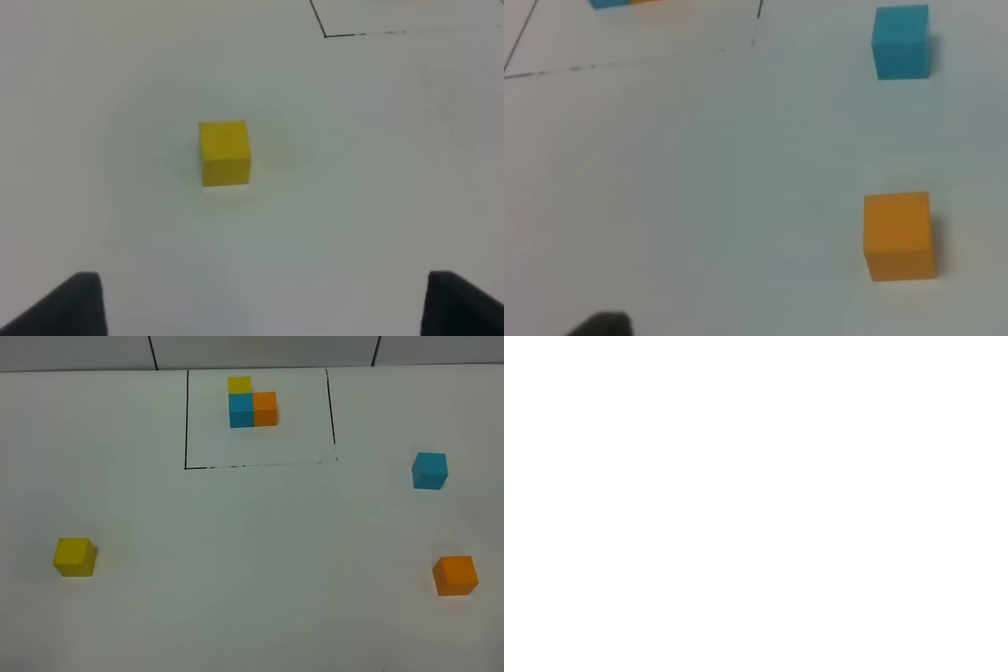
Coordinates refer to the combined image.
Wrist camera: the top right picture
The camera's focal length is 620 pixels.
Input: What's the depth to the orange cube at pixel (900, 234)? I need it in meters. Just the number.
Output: 0.362
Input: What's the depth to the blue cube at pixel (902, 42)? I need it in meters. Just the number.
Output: 0.455
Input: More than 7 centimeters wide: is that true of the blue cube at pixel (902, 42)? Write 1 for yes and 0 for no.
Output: 0
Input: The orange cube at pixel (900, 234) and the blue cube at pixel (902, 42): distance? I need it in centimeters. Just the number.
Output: 16.3
